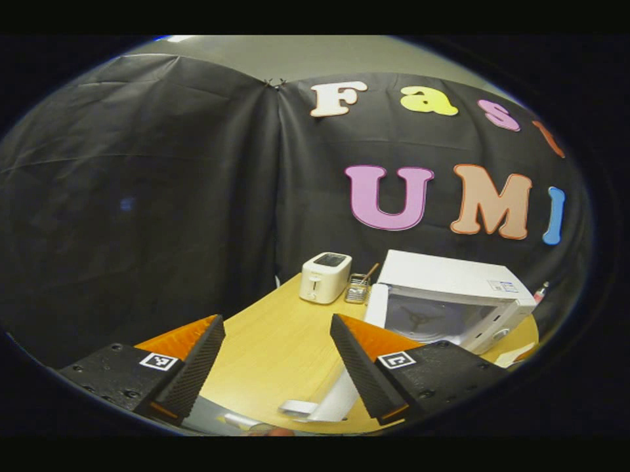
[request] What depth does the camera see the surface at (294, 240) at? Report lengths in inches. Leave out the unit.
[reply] 34.4
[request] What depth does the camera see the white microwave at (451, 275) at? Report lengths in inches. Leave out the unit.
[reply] 16.1
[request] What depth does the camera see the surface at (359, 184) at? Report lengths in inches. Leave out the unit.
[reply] 29.6
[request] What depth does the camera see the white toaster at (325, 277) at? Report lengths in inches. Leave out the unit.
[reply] 24.1
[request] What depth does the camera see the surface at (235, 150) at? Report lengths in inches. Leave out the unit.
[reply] 25.8
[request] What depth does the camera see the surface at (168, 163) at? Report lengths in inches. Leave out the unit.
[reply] 18.2
